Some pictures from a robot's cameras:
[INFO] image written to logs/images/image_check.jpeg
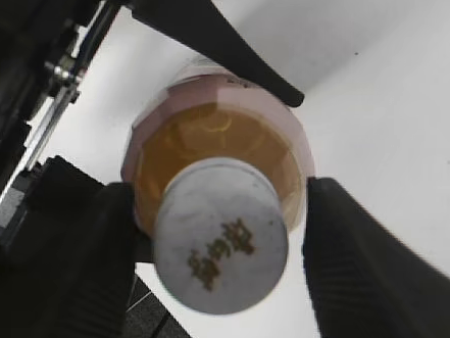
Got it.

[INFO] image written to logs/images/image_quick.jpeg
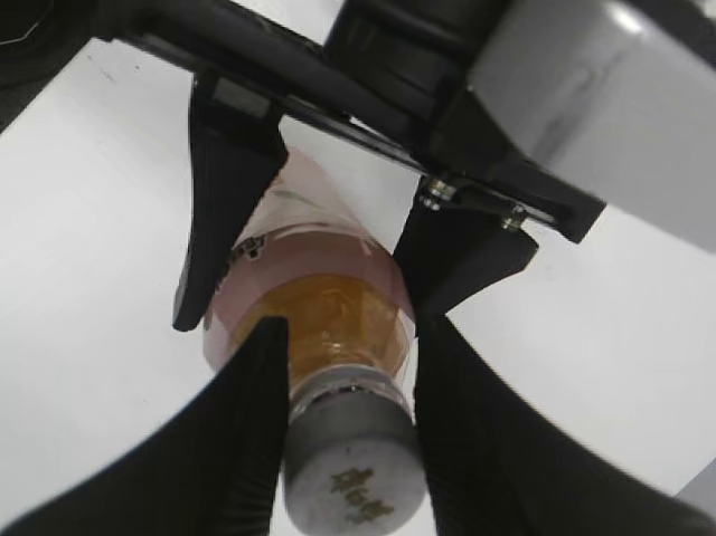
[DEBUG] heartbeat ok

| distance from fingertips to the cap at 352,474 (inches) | 1.1 |
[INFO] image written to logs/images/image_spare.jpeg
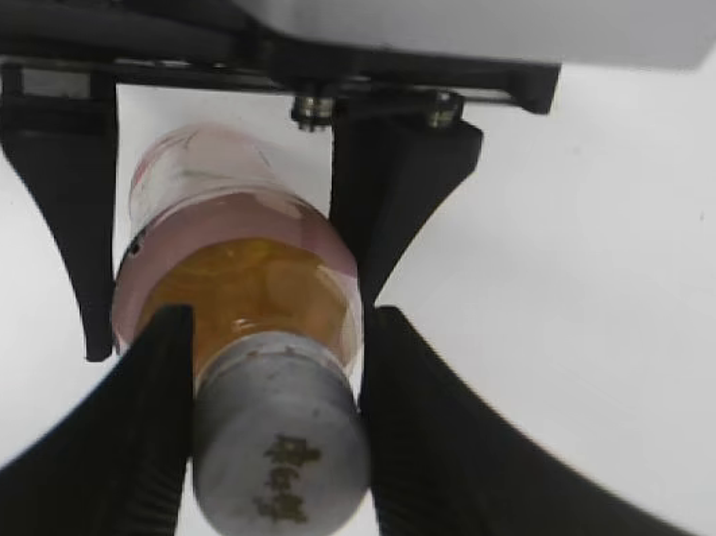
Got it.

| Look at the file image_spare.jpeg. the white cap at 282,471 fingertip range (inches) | 1.0 |
